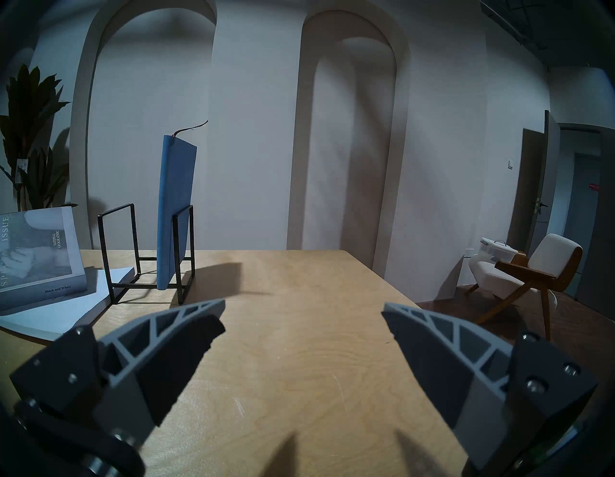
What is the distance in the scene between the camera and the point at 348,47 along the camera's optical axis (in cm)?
148.2

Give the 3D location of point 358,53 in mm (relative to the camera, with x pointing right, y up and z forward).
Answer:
(388, 1326, 1512)

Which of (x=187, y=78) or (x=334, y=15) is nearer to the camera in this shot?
(x=187, y=78)

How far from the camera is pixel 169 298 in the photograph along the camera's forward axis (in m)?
0.361

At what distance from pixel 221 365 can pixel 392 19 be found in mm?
2094

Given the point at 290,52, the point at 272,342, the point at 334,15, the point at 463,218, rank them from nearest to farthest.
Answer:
1. the point at 272,342
2. the point at 290,52
3. the point at 334,15
4. the point at 463,218

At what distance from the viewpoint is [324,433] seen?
18.0cm

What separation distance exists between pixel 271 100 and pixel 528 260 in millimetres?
2480

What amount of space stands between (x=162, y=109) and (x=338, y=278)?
149.8cm

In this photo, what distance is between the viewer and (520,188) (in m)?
2.350

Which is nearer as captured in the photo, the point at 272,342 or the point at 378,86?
the point at 272,342

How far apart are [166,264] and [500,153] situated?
9.985 feet

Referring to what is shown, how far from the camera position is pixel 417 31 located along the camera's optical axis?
1385 mm

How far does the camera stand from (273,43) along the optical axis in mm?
1193

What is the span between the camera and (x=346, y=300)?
16.15 inches

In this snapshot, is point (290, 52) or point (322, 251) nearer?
point (322, 251)

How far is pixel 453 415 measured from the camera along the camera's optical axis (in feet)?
0.199

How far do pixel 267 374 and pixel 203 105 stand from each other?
1.574 metres

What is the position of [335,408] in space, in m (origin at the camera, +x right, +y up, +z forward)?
(0.029, -0.160, 0.206)

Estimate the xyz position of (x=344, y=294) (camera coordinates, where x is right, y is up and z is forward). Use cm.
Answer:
(7.4, -10.4, 43.1)

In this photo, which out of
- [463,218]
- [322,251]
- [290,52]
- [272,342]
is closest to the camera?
[272,342]

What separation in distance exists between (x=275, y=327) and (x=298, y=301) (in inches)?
3.20

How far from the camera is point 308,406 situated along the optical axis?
0.677ft
